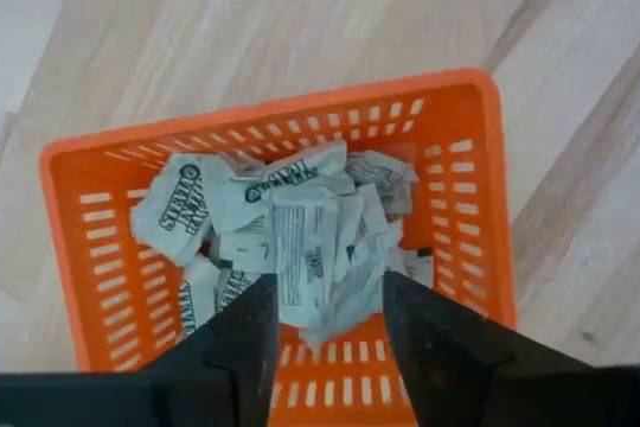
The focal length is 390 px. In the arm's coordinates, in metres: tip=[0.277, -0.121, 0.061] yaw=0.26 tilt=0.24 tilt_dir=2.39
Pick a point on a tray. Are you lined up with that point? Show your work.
Tray: pixel (101, 254)
Where the gripper would land: (332, 251)
Gap right in the image ≈ -0.091 m
Gap up in the image ≈ -0.002 m
Image right, in the arm's axes = (cos(yaw), sin(yaw)) = (cos(0.26), sin(0.26)) = (0.966, 0.257)
Image up, in the arm's axes = (-sin(yaw), cos(yaw)) = (-0.257, 0.966)
Move = gap right × image right + gap up × image up = -0.091 × (0.966, 0.257) + (-0.002) × (-0.257, 0.966) = (-0.087, -0.025) m
Target = tip + move = (0.277, -0.121) + (-0.087, -0.025) = (0.190, -0.146) m
Distance to move = √((-0.087)² + (-0.025)²) = 0.091 m
Lined up (within 0.02 m)? 0.091 ≥ 0.02, so no
